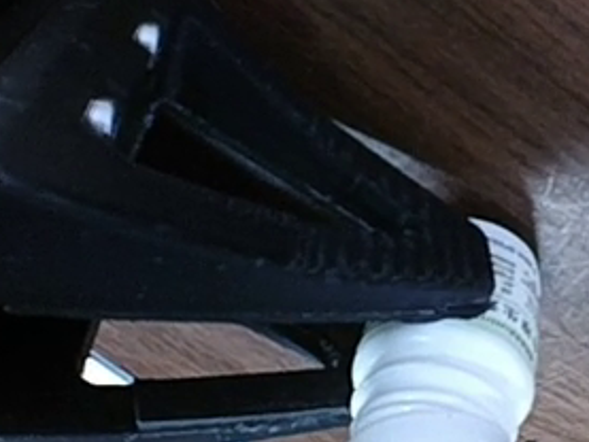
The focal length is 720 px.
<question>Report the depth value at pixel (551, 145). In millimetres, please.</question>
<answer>It's about 121 millimetres away.</answer>
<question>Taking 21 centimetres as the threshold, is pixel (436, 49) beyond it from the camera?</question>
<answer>No</answer>
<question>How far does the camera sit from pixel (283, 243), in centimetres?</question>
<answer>That's 9.4 centimetres.</answer>
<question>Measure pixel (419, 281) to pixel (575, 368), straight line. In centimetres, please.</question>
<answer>The distance is about 6.5 centimetres.</answer>
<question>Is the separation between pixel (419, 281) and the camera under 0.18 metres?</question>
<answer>Yes</answer>
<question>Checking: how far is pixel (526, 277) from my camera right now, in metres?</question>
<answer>The depth is 0.124 metres.</answer>
